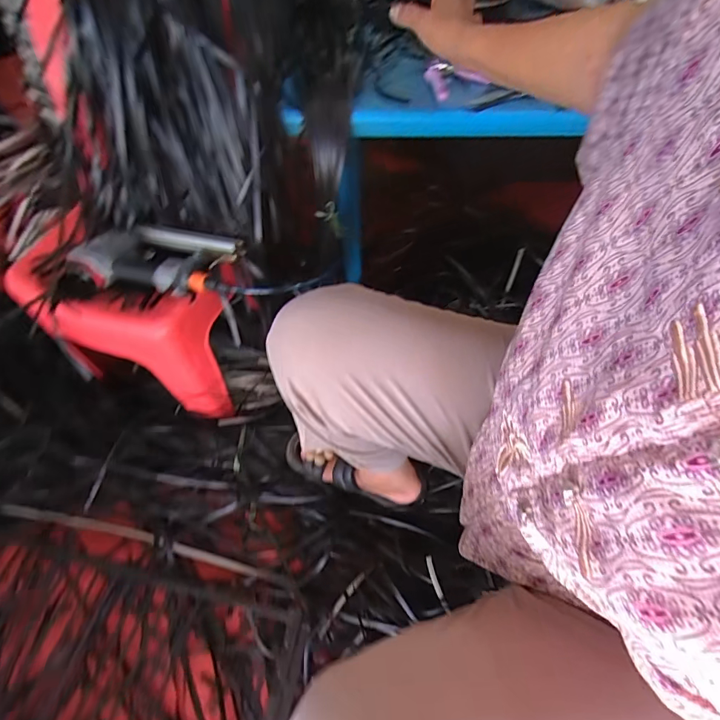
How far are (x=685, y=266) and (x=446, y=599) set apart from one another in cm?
63.2

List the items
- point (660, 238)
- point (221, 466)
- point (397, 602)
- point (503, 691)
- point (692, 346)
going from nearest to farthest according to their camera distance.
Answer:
point (692, 346)
point (660, 238)
point (503, 691)
point (397, 602)
point (221, 466)

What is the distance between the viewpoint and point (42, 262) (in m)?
0.69

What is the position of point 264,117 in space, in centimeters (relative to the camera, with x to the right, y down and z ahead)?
(-15.1, -38.3, 64.2)

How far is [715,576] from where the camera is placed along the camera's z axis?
0.15 m

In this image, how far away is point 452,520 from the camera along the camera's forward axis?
72.0 centimetres

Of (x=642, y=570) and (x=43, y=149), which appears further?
(x=43, y=149)

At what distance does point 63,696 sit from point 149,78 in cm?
94.5

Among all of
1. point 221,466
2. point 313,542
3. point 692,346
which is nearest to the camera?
point 692,346

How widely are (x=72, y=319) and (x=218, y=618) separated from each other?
0.54 metres

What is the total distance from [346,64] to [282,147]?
0.608 feet

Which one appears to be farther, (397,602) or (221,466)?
(221,466)

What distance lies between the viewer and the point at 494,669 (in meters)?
0.27

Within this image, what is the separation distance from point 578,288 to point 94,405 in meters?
0.89

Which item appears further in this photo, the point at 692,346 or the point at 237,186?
the point at 237,186

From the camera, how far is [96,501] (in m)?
0.76

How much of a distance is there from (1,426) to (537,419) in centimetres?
112.7

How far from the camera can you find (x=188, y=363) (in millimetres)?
686

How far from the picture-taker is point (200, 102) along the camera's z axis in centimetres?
60.3

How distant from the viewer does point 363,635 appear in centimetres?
63.8

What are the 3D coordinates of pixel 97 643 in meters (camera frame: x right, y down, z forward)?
(-0.426, 0.462, 0.659)

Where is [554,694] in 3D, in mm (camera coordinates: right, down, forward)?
(126, 218, 264)

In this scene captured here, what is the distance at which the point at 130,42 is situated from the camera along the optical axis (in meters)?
0.59
